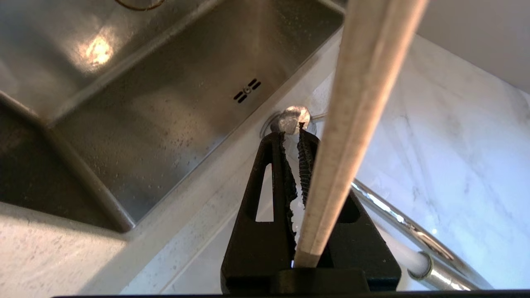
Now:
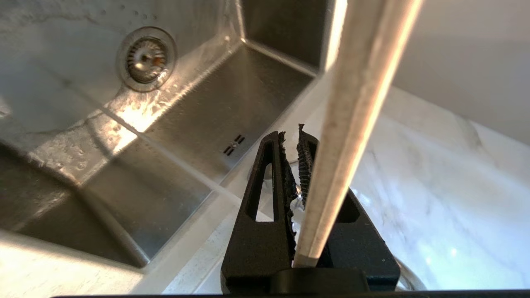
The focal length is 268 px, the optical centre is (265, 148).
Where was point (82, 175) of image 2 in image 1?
[49, 112]
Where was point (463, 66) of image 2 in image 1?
out of view
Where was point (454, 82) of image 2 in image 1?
[515, 40]
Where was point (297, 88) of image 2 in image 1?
[328, 29]
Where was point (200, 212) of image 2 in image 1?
[201, 169]
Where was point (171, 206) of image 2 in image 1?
[164, 160]
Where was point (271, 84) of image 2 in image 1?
[295, 21]
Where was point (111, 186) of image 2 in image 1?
[88, 129]
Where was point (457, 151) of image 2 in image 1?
[503, 124]
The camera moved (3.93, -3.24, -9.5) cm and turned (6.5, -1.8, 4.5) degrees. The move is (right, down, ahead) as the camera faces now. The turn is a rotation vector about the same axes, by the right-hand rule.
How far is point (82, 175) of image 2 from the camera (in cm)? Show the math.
Match in image 1: (49, 112)
Lens distortion: small
Without the rotation = (49, 112) rotated by (-6.5, 1.8, -4.5) degrees = (63, 159)
Parallax in x = 63 − 82 = -19 px
Pixels from centre = 63 − 265 = -202 px
Depth = (focal length × move right − pixels from centre × move ahead) ÷ parallax = (268 × 3.93 − (-202) × (-9.5)) ÷ (-19) = (1053.24 − 1919) ÷ (-19) = -865.76 ÷ (-19) = 45.6 cm
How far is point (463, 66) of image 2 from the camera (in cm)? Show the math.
Match in image 1: out of view, so can't triangulate
Depth ≈ 54.9 cm
